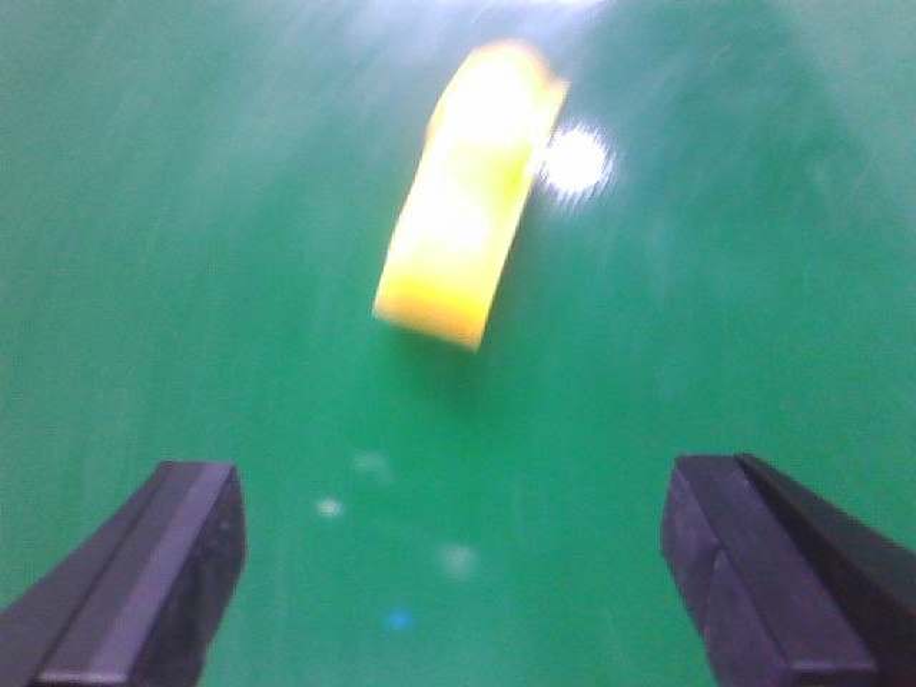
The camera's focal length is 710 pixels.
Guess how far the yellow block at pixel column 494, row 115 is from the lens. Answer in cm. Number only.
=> 19.1
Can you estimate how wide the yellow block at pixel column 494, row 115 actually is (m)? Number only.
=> 0.031
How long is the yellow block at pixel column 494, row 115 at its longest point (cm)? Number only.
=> 10.3
